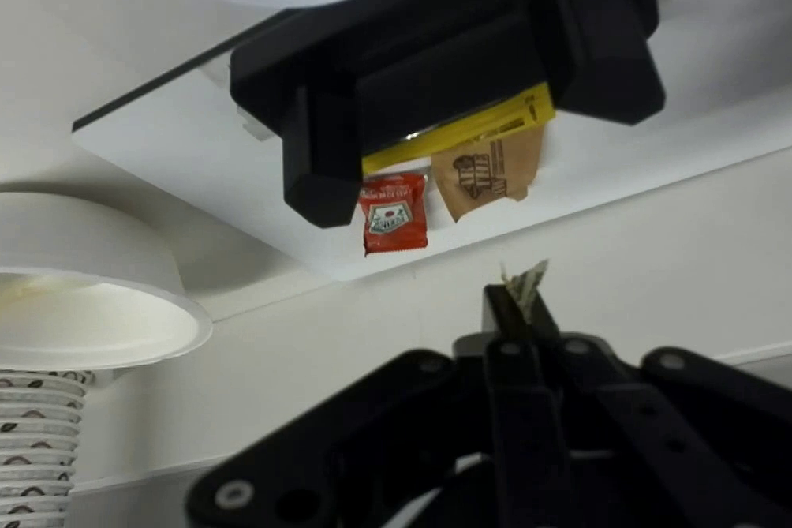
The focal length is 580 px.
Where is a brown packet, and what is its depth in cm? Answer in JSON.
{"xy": [481, 171], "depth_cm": 26.0}
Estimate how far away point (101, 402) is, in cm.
47.2
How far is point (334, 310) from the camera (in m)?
0.390
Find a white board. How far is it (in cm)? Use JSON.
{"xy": [772, 37], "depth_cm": 21.8}
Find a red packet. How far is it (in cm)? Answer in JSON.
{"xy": [390, 193], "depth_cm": 26.8}
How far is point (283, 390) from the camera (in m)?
0.392
